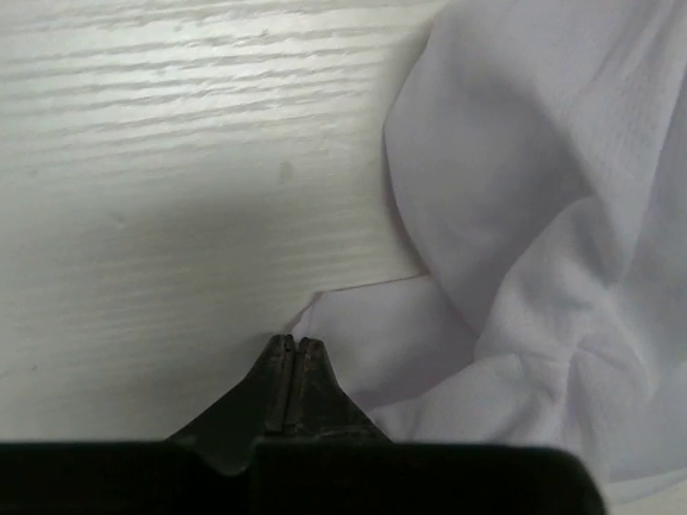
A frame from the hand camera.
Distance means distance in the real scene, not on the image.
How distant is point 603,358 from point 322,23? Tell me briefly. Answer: ~10.6 centimetres
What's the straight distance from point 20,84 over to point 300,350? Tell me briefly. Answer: Looks like 9.1 centimetres.
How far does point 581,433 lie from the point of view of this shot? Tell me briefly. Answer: About 12.8 centimetres from the camera.
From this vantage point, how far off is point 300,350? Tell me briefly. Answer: About 13.1 centimetres.
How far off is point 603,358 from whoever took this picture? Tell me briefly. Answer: Maybe 12.9 centimetres.
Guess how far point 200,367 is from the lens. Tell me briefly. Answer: It's 14.8 centimetres away.
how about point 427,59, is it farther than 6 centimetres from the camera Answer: Yes.
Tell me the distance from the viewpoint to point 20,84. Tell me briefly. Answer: Close to 12.7 centimetres.
